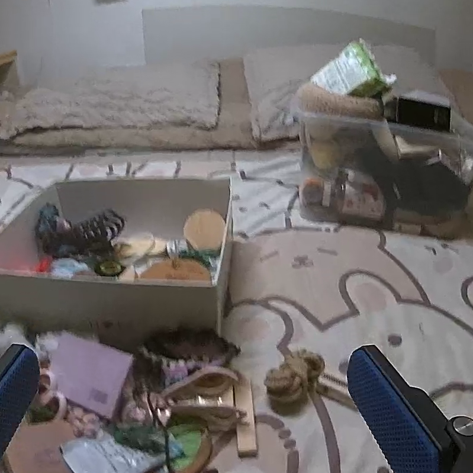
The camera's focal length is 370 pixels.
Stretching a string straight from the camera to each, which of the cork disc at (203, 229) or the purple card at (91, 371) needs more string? the cork disc
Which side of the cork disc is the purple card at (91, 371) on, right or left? left
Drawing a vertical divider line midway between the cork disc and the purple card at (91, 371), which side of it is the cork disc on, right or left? right
